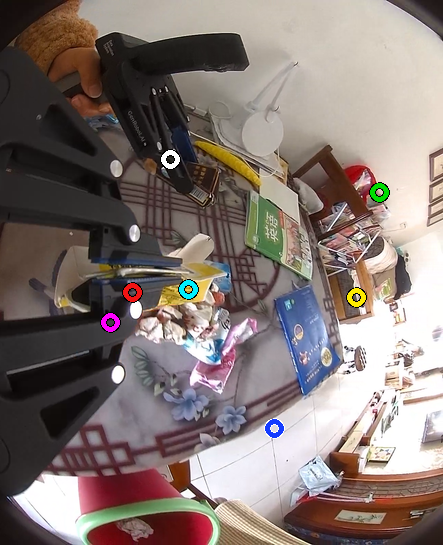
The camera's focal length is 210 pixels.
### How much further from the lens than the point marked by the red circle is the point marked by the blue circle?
about 110.4 centimetres

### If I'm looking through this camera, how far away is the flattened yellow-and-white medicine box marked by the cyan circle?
about 15.2 centimetres

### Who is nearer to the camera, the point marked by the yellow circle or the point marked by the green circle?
the point marked by the green circle

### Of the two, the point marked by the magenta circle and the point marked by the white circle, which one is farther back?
the point marked by the white circle

